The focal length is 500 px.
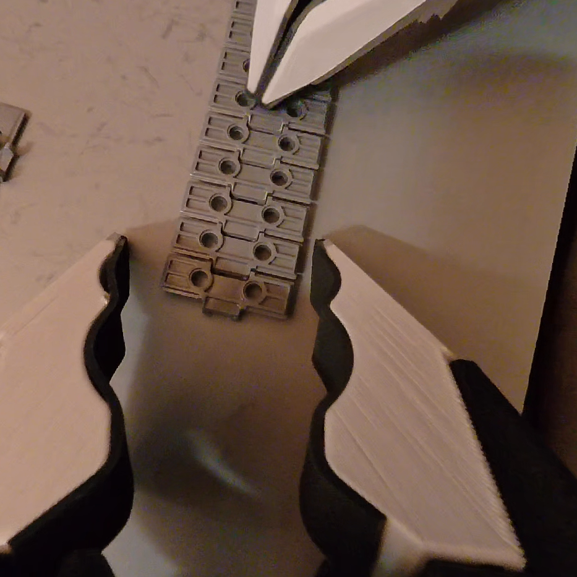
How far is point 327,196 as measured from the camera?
0.537 feet

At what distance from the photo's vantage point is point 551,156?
18.0cm

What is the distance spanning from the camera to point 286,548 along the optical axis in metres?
0.136

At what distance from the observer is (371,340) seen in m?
0.100

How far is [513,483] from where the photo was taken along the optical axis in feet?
0.245

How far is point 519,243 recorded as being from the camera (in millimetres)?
170

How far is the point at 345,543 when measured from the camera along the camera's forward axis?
7.3cm

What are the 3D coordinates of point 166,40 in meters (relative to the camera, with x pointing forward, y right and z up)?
(0.168, -0.043, 0.085)

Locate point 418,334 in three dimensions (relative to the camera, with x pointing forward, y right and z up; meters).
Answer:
(0.103, 0.024, -0.009)

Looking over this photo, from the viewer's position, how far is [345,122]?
17.1cm

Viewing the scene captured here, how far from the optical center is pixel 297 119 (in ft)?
0.539
